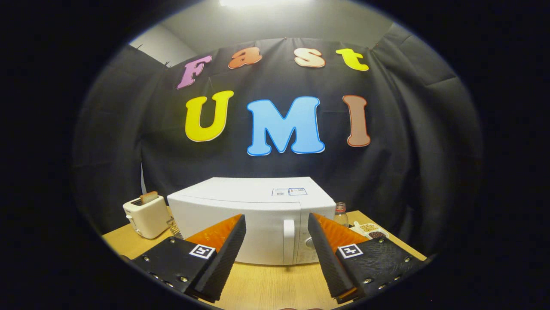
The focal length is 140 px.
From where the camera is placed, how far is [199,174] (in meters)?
0.648

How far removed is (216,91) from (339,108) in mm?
661

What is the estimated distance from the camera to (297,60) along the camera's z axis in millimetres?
611

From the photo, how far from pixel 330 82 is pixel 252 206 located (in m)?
0.743

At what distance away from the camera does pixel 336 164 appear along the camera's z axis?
61.4 centimetres

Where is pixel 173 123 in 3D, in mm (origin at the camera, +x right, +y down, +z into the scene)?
(-625, -252, 640)

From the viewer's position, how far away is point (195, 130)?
637 millimetres

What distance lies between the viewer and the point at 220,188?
15.16 inches

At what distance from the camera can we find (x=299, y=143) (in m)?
0.604

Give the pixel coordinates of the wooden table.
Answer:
(266, 284)

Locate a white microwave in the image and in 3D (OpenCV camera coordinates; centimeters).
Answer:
(253, 215), at (-5.0, 12.6, 26.0)

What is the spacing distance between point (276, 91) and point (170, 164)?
0.748 meters

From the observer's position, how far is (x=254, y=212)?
26.0 cm

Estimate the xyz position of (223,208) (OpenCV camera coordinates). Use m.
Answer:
(-0.117, 0.115, 0.265)

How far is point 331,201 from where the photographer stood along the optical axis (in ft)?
0.866

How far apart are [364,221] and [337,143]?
0.435 m

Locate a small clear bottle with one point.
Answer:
[340, 214]

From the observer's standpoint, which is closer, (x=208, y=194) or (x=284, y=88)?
(x=208, y=194)

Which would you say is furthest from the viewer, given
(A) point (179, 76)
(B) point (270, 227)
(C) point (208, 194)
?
(A) point (179, 76)

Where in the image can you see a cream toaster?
(147,215)

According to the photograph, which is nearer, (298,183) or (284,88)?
(298,183)
